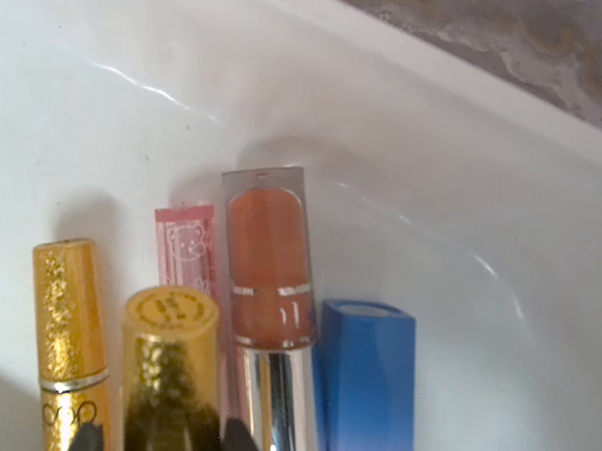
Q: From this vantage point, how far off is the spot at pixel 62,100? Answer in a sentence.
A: That's 13.9 centimetres.
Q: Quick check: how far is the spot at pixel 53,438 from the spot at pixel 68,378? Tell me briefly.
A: Best guess: 1.7 centimetres.
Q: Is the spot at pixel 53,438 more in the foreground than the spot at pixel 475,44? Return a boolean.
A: True
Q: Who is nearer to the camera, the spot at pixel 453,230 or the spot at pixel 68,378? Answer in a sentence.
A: It looks like the spot at pixel 68,378 is nearer.
